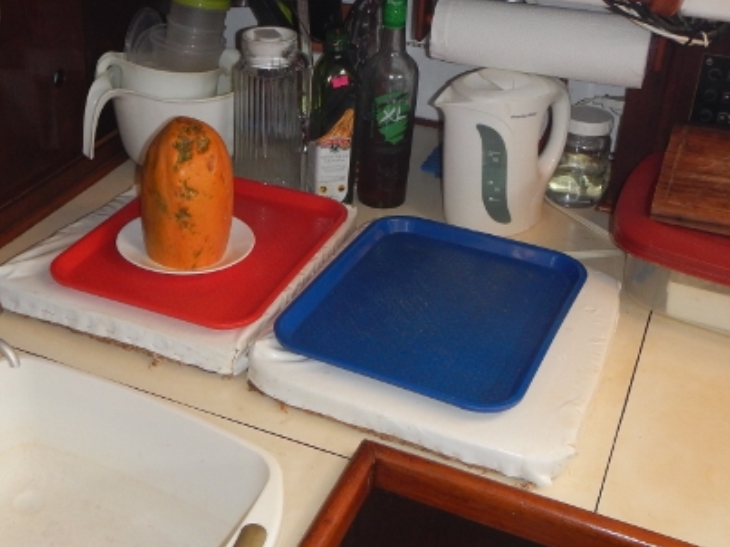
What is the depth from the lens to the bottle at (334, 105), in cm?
145.8
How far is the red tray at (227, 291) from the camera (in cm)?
127.2
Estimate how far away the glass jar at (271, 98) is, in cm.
150.7
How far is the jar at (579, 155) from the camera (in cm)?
148.3
